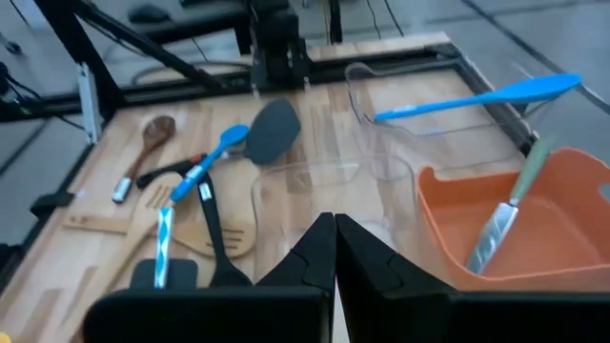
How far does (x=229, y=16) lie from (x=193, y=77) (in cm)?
33.3

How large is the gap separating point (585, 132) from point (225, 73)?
6.533 ft

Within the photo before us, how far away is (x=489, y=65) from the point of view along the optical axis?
2268 millimetres

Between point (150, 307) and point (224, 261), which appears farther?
point (224, 261)

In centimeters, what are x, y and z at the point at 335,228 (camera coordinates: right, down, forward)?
(0.9, 1.6, 9.0)

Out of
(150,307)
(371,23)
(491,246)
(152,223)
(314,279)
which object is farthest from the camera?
(371,23)

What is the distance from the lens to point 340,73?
25.83 inches

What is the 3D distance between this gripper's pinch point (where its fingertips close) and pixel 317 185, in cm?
35.5

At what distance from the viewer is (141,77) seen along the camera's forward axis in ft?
2.424

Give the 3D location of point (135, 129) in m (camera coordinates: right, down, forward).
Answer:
(-0.337, -0.086, 0.614)

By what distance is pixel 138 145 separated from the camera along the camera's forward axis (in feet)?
1.888

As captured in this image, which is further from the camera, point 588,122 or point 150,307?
point 588,122

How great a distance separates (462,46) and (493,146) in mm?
2452

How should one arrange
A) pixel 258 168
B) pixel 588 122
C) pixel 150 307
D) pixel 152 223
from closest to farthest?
pixel 150 307 → pixel 152 223 → pixel 258 168 → pixel 588 122

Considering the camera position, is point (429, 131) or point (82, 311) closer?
point (82, 311)

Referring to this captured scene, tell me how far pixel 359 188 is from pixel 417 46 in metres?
0.444

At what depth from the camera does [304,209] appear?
17.11 inches

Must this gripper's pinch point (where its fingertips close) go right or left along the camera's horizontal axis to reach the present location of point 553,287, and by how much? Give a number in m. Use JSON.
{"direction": "right", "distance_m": 0.224}

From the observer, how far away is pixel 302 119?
1.903ft

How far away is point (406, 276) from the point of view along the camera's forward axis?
0.205 feet

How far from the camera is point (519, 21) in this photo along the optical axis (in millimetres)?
2709

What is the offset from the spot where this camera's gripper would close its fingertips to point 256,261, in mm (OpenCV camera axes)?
(-71, 92, 276)

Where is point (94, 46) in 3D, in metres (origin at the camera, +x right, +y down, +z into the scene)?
(-0.398, -0.239, 0.582)

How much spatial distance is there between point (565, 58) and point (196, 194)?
9.292 ft

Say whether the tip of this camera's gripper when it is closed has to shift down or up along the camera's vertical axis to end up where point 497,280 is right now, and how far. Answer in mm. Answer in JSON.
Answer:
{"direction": "down", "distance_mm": 75}

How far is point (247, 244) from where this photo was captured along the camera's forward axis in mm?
396

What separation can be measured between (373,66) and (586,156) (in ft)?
1.375
